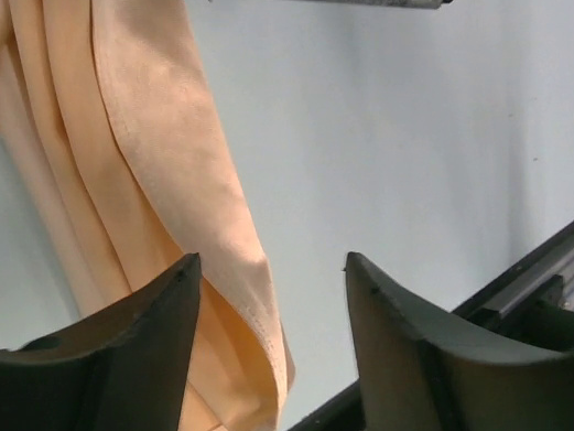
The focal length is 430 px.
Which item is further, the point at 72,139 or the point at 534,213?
the point at 534,213

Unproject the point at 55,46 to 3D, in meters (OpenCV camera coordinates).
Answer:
(-0.077, -0.056, 0.141)

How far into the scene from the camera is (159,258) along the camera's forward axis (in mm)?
173

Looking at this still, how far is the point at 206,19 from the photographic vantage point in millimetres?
191

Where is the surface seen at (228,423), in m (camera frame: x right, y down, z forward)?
(-0.025, 0.089, 0.183)

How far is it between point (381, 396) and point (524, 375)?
6.4cm

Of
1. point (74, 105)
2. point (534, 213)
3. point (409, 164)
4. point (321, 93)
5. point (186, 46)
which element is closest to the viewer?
point (74, 105)

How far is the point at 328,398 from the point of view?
0.287 metres

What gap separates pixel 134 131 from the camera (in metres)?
0.170

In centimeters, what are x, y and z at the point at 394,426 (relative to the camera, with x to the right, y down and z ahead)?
(2.3, 4.5, 9.2)

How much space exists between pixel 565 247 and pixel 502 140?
0.272 m

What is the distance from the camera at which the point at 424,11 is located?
0.987 ft

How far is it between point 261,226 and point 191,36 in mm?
99

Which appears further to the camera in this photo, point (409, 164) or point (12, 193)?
point (409, 164)

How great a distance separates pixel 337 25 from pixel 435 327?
0.208 meters

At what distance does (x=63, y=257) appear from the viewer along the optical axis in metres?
0.162

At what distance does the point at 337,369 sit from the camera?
28.9cm

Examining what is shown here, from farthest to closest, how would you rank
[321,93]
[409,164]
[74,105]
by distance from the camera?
1. [409,164]
2. [321,93]
3. [74,105]

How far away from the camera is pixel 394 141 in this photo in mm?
299

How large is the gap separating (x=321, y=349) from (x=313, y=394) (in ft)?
0.095

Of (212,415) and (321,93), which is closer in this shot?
(212,415)

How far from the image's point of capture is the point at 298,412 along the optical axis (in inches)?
10.54

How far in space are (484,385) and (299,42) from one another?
0.690ft
